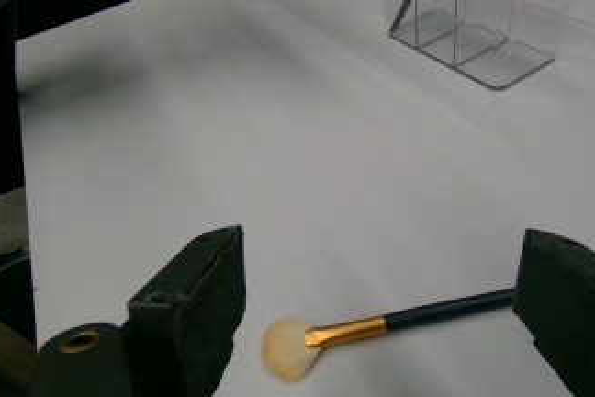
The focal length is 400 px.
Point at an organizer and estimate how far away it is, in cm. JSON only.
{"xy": [491, 37], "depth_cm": 26.5}
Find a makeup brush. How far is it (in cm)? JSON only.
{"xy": [296, 339], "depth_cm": 17.6}
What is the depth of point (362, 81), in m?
0.303
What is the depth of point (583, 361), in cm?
7.5
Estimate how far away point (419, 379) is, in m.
0.159
